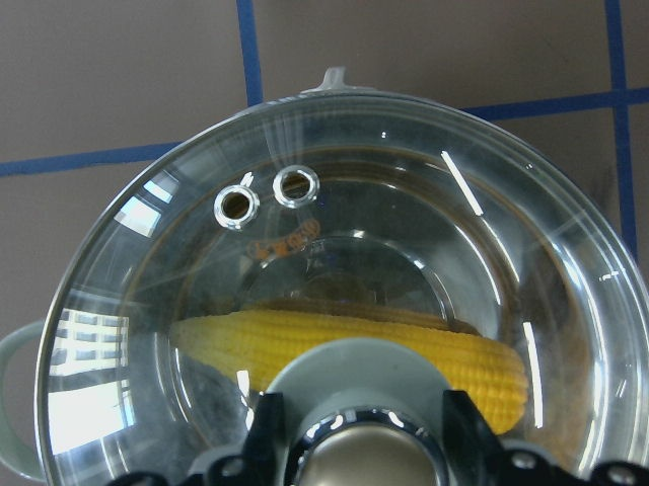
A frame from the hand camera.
Getting the TCP in line with the corn @ (258,341) takes 5 centimetres to the left and 0 centimetres up.
Measured from the fingertips, the lid is 11 centimetres away.
The corn @ (258,341) lies at roughly 23 centimetres from the camera.
